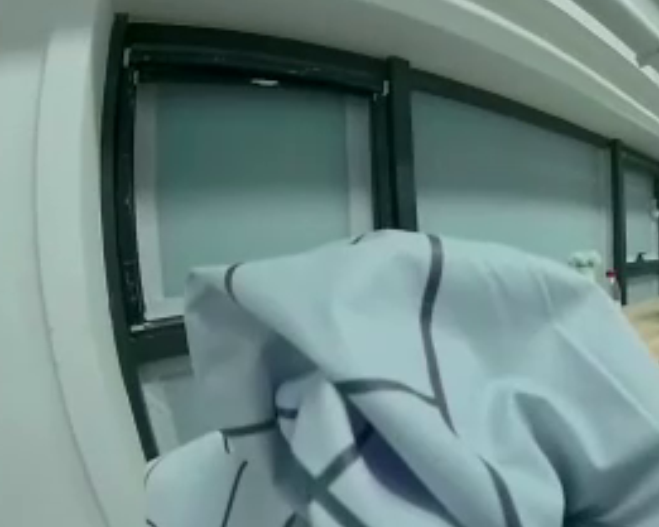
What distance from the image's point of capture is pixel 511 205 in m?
1.64

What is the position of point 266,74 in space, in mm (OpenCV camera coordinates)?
(-216, -575, 1201)

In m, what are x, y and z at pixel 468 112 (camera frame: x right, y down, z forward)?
(0.557, -0.680, 1.562)

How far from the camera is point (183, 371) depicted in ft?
3.73

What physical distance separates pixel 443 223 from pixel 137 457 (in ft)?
4.20

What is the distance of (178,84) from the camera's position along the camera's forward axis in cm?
116.2

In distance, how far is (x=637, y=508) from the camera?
0.06 meters

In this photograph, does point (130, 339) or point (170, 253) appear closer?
point (130, 339)

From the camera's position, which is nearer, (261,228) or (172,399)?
(172,399)

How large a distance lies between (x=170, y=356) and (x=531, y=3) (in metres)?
1.70

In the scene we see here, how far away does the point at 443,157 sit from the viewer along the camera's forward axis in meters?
1.50

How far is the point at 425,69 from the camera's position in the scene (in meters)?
1.42

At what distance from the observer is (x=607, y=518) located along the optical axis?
6.1 cm

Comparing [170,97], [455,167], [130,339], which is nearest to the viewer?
[130,339]

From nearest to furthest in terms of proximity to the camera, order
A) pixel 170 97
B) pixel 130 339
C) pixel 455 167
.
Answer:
pixel 130 339 → pixel 170 97 → pixel 455 167

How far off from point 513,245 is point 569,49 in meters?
0.95

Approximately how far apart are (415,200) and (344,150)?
30.2 centimetres

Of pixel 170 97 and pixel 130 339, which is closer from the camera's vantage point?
pixel 130 339

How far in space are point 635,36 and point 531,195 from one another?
891 mm

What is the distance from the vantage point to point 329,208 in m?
1.35

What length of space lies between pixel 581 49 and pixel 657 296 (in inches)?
85.35

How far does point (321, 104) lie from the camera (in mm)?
1337

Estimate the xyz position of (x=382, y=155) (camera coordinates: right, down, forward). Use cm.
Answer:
(17.2, -38.6, 136.0)
